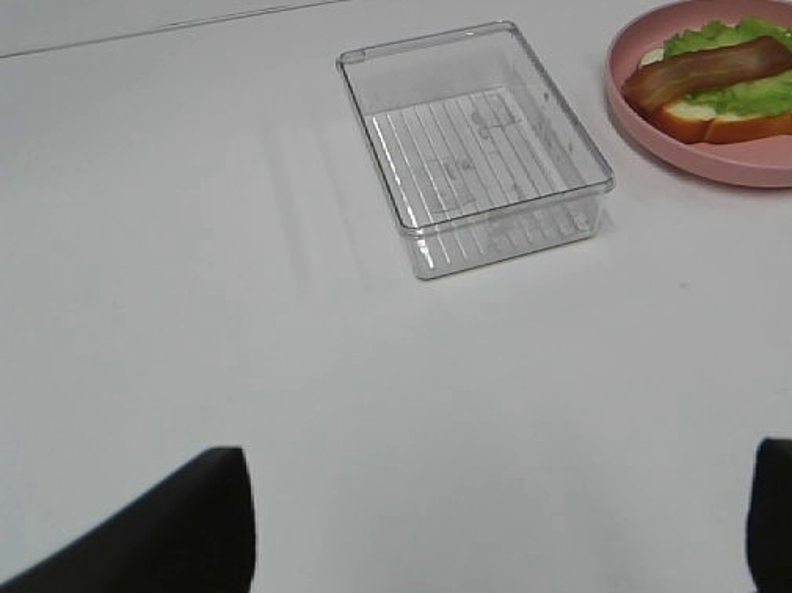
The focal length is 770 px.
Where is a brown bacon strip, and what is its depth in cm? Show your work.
Pixel: (661, 83)
Endpoints: (625, 96), (783, 46)
Size in pixels = √((783 − 625)² + (96 − 46)²) = 166 px
True size ≈ 12.3 cm
Depth = focal length × true size / size in pixels = 770 × 12.3 / 166 = 57.1 cm
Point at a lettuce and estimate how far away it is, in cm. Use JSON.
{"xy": [772, 96], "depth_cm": 54.6}
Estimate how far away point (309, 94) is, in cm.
59.4
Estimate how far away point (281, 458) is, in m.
0.395
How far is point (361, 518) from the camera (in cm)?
37.5
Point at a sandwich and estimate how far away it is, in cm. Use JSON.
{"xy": [723, 83], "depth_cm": 55.0}
